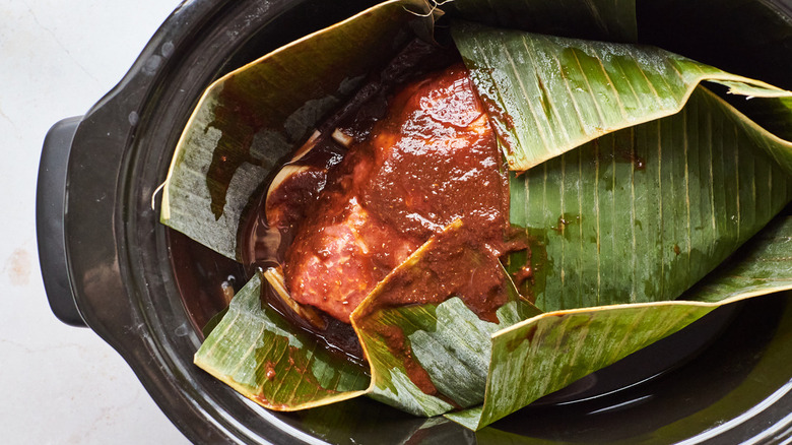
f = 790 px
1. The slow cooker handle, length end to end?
Roughly 0.104 m at its longest.
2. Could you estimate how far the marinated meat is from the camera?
The marinated meat sits about 0.420 m away.
